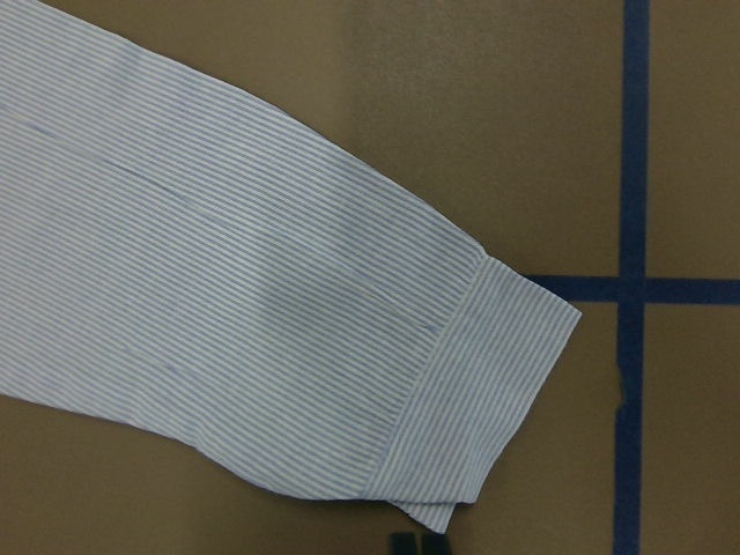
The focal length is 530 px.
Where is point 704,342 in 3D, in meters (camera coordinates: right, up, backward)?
(0.128, -0.026, -0.204)

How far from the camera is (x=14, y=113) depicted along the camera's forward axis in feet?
0.774

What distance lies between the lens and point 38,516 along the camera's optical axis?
8.89 inches

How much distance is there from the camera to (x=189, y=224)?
0.227 meters

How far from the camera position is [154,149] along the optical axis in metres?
0.229

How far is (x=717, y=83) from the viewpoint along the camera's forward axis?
0.208m

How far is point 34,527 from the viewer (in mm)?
226

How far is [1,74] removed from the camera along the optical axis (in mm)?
238

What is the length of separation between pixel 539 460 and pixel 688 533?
0.061 meters

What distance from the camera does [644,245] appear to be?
20.8 cm

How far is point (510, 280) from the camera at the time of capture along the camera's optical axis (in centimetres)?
21.0

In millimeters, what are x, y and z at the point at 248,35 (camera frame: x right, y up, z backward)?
(-53, 103, -228)

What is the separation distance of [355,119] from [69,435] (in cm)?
18.0

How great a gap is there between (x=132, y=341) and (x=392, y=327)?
11.1cm

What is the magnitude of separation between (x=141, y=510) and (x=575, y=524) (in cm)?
17.5

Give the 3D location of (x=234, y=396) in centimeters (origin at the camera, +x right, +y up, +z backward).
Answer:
(-5.6, -4.9, -21.9)

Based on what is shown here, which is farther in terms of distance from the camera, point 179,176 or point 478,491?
point 179,176

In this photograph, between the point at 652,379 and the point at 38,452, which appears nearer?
the point at 652,379

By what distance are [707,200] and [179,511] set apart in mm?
245

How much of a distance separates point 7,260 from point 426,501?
0.670 feet
